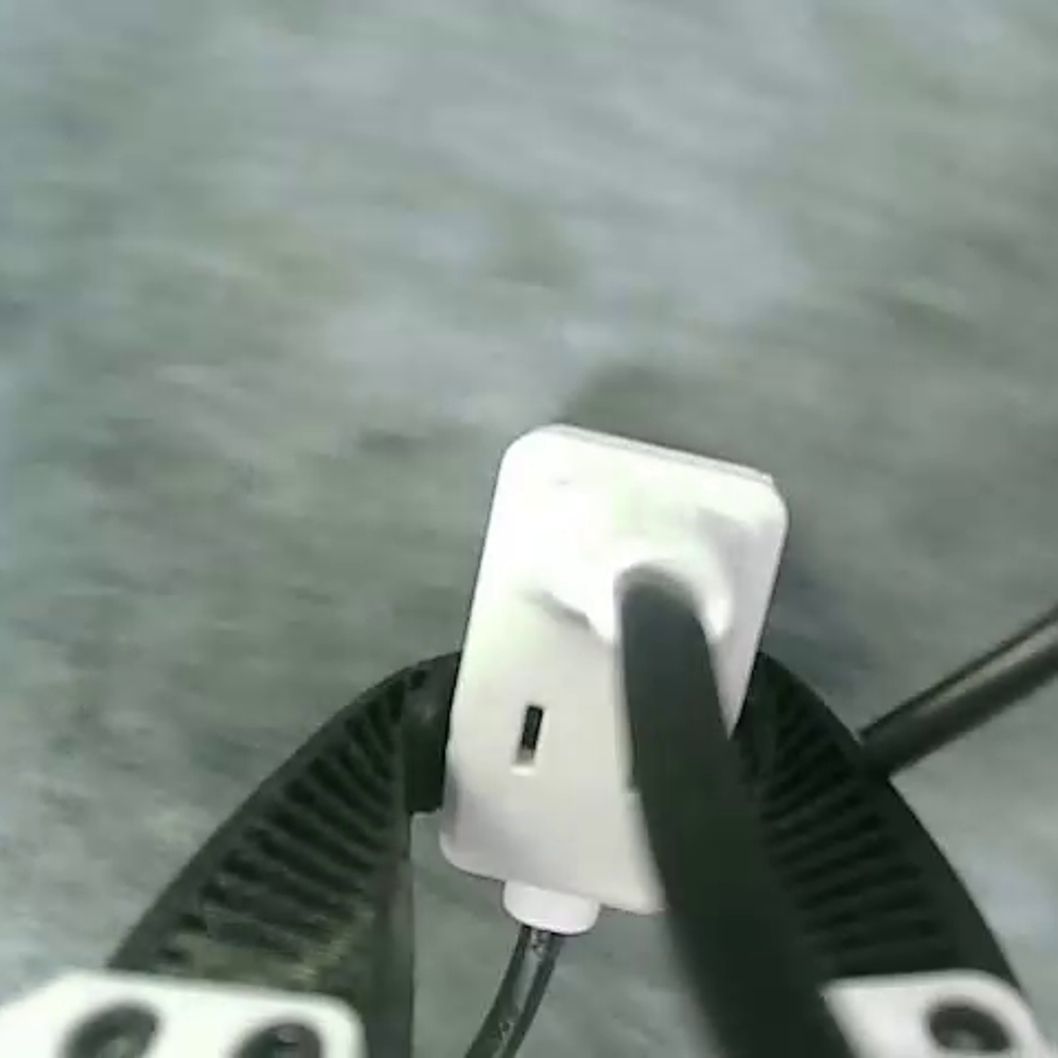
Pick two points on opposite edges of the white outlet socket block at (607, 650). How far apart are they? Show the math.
Real size: about 5.9 cm
Endpoints: (543, 925), (655, 447)
Apparent size = sqrt((655 - 543)^2 + (925 - 447)^2) = 491 px
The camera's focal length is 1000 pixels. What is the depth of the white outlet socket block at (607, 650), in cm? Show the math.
Depth = focal length * real size / apparent size = 1000 * 5.9 / 491 = 12.0 cm
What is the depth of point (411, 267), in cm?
14.0
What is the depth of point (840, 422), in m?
0.139
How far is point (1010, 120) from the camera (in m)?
0.130
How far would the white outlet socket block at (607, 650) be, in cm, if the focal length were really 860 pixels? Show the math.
Depth = focal length * real size / apparent size = 860 * 5.9 / 491 = 10.3 cm
